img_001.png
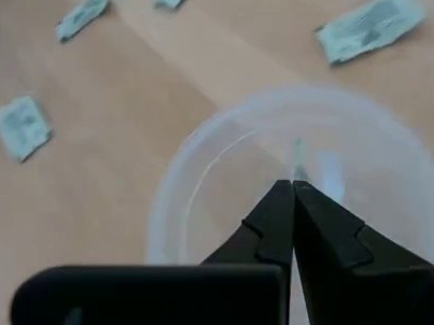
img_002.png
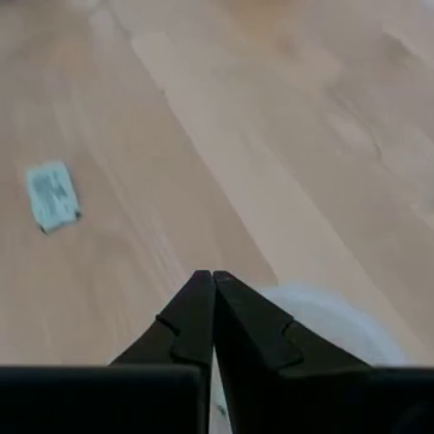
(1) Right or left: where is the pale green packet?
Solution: left
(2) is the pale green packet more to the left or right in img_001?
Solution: right
